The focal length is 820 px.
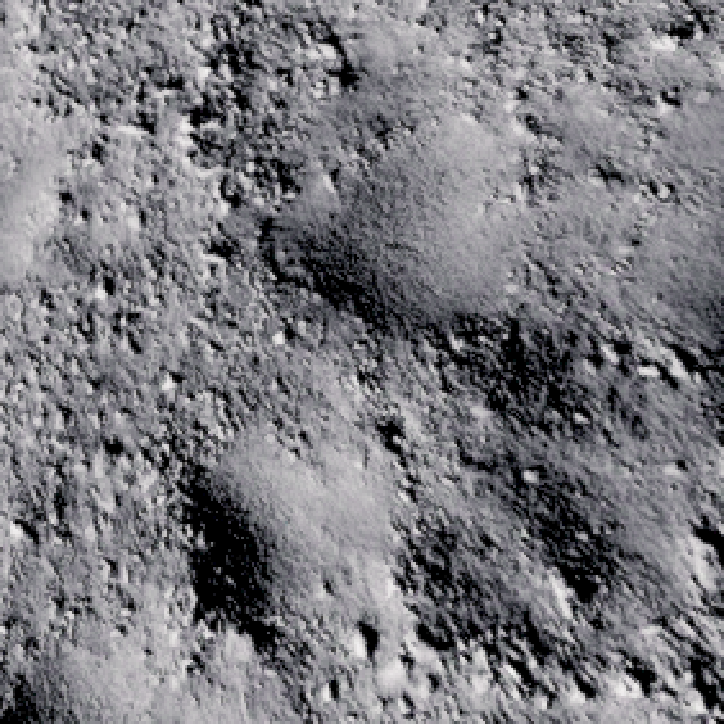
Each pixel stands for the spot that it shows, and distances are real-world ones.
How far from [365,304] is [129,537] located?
1298 millimetres

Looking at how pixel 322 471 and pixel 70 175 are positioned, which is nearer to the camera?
pixel 322 471

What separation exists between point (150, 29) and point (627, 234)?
8.72 feet

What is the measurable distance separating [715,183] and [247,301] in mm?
1785

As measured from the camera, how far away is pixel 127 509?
126 inches

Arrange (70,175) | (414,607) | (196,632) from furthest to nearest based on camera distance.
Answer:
(70,175) → (196,632) → (414,607)

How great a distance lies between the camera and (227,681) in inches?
111

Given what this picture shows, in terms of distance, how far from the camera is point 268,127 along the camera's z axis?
3.68 meters

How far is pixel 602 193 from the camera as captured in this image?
3.04 m

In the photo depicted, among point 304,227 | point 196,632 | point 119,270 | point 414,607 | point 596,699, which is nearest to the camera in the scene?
point 596,699

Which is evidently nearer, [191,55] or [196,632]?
[196,632]

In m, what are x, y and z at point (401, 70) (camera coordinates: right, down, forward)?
(0.16, -1.24, 3.55)

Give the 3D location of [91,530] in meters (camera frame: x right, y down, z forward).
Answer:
(-1.10, 0.68, 3.23)

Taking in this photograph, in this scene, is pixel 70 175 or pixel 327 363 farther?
pixel 70 175

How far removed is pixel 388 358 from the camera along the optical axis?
3.07m

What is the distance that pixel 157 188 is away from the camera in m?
3.76

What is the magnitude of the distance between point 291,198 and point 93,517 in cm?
155

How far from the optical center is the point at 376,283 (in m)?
3.21

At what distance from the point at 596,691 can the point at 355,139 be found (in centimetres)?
229

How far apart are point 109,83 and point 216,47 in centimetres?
62

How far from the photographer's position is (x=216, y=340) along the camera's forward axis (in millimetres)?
3354

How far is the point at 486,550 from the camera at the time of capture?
2712 millimetres

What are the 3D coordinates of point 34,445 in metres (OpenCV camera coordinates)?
(-1.43, 0.36, 3.47)
